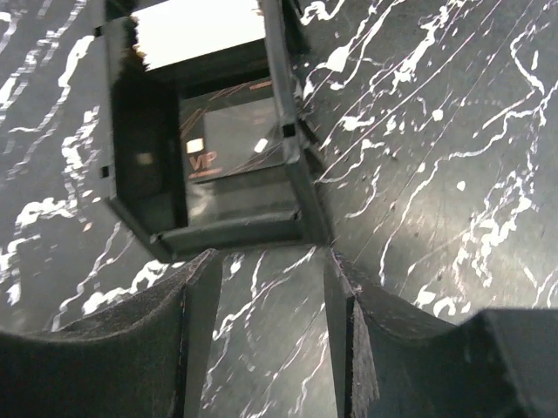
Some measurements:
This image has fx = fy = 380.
Comparing pixel <190, 16> with pixel <132, 362>, the object at greater depth is pixel <190, 16>.
Pixel <387, 93> is at a depth of 0.254 meters.
Checking pixel <430, 251> against pixel <310, 35>, the farther from the camera turns out to be pixel <310, 35>.
The depth of pixel <237, 95> is 0.279 meters.
Taking depth into account, pixel <132, 362> and pixel <387, 93> are 0.238 meters apart.
